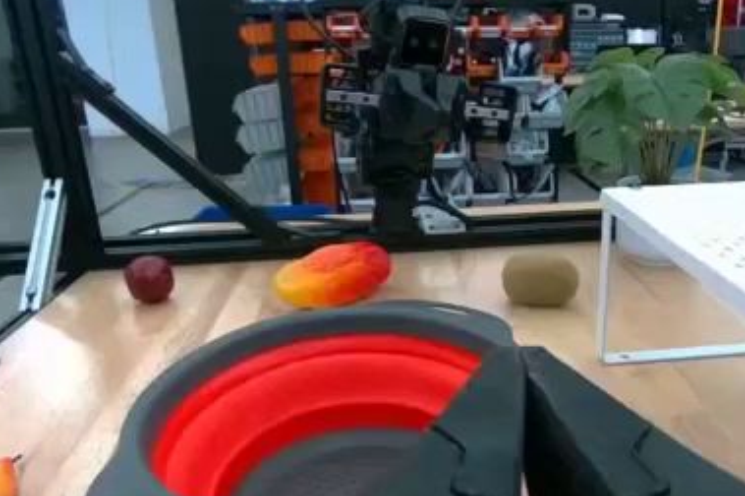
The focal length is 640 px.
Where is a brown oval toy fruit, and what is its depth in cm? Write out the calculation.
Position in the image: (539, 272)
Edge pixels: (504, 279), (578, 279)
Size in pixels = 578 - 504 = 74 px
Physical size ≈ 6.9 cm
Depth = focal length · physical size / size in pixels = 640 · 6.9 / 74 = 59.7 cm
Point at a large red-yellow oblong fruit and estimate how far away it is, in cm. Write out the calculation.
Position in the image: (335, 278)
Edge pixels: (273, 284), (390, 267)
Size in pixels = √((390 - 273)² + (284 - 267)²) = 118 px
Physical size ≈ 11.4 cm
Depth = focal length · physical size / size in pixels = 640 · 11.4 / 118 = 61.8 cm
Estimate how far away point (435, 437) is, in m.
0.071
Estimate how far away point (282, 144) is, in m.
2.824
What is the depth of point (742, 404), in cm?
43.6
